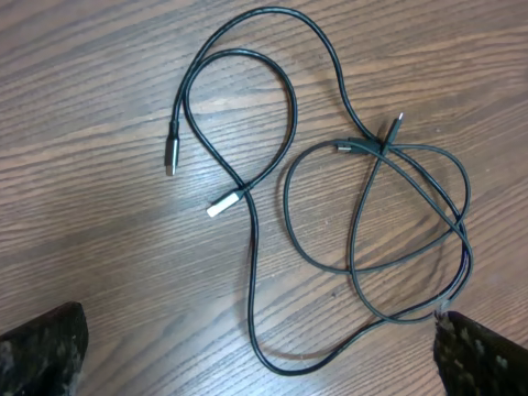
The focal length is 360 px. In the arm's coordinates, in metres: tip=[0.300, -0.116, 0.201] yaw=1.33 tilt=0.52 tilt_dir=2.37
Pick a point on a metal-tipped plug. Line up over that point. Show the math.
Metal-tipped plug: at (232, 197)
Where the gripper would land: (194, 233)
Gap right in the picture ≈ 0.031 m
Gap up in the picture ≈ 0.030 m
Picture right, in the arm's axes = (cos(yaw), sin(yaw)) = (cos(1.33), sin(1.33)) = (0.238, 0.971)
Picture up, in the arm's axes = (-sin(yaw), cos(yaw)) = (-0.971, 0.238)
Move = gap right * picture right + gap up * picture up = 0.031 * (0.238, 0.971) + 0.030 * (-0.971, 0.238) = (-0.022, 0.037) m
New position = tip + move = (0.300, -0.116) + (-0.022, 0.037) = (0.278, -0.079) m
Length of the move = sqrt((-0.022)^2 + 0.037^2) = 0.043 m
Lined up before moving (within 0.02 m)? 0.043 >= 0.02, so no
